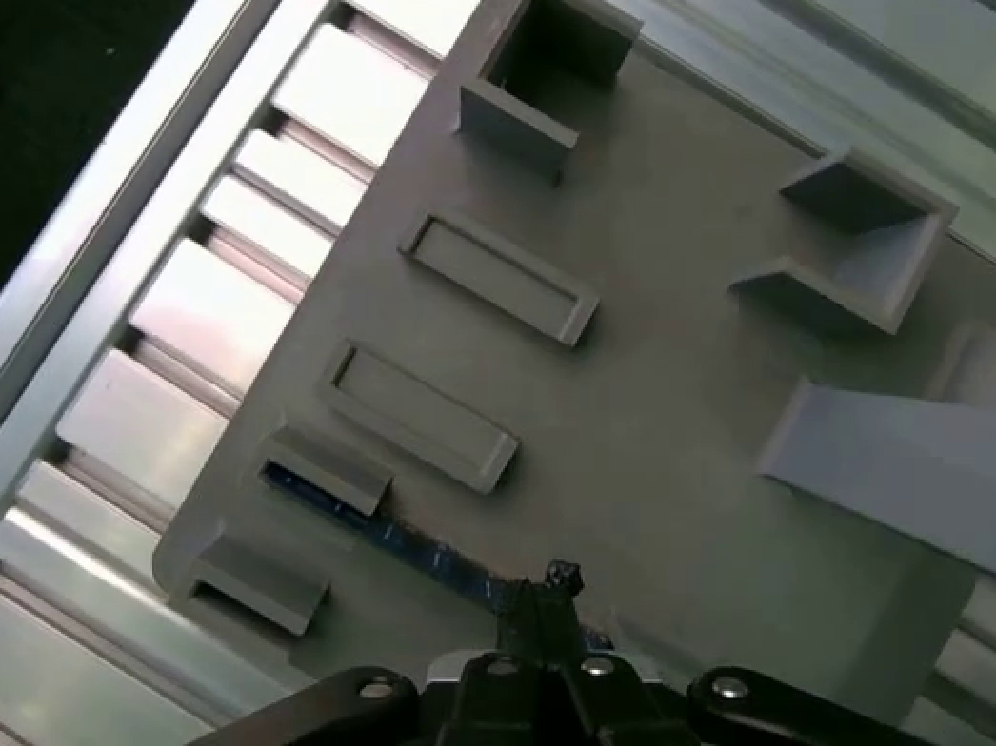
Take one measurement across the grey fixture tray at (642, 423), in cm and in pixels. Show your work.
Physical size: about 21.6 cm
Opposite edges: (319, 273), (945, 636)
Apparent size = sqrt((945 - 319)^2 + (636 - 273)^2) = 724 px
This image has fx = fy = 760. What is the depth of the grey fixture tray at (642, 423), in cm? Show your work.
Depth = focal length * physical size / apparent size = 760 * 21.6 / 724 = 22.7 cm
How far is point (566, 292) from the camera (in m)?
0.212
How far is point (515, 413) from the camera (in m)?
0.221
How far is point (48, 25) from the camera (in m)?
1.016
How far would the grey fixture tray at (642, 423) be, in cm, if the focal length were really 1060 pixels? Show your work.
Depth = focal length * physical size / apparent size = 1060 * 21.6 / 724 = 31.6 cm
